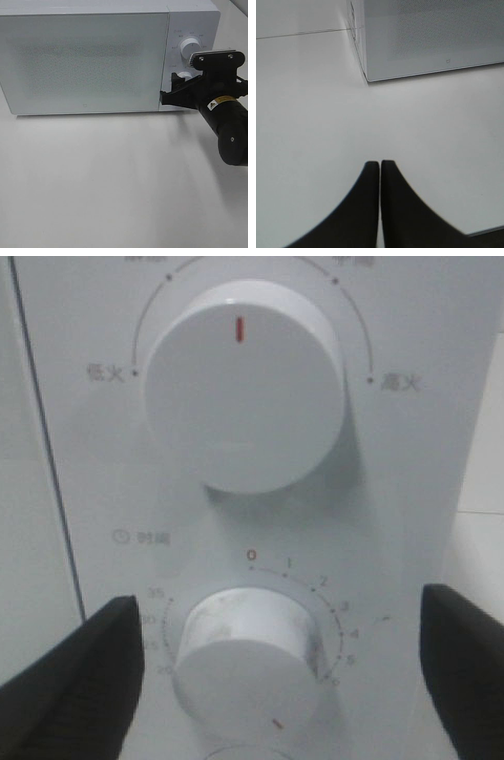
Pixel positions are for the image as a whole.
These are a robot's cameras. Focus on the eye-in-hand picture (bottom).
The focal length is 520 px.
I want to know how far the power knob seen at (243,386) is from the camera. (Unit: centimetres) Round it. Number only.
9

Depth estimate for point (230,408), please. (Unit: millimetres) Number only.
93

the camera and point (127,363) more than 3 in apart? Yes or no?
yes

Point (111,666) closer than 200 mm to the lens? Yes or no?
yes

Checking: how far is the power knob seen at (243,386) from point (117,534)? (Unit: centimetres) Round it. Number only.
6

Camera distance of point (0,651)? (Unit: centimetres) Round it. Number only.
16

